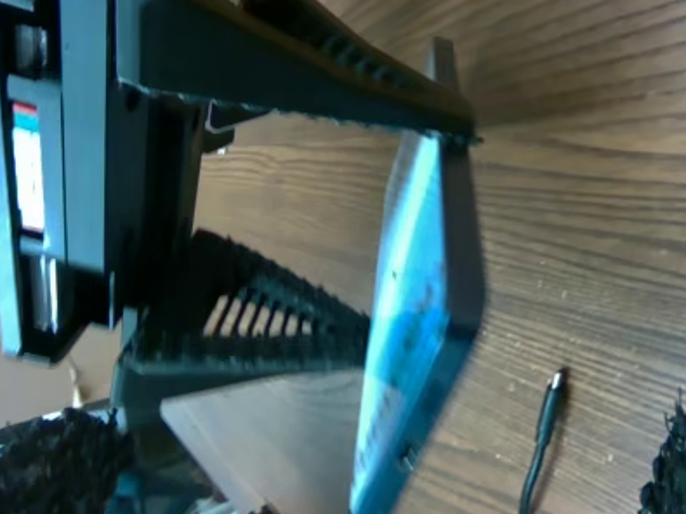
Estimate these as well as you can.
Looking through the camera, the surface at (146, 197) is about 157 mm away.
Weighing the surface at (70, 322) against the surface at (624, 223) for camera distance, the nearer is the surface at (70, 322).
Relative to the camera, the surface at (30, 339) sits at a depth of 154 mm.
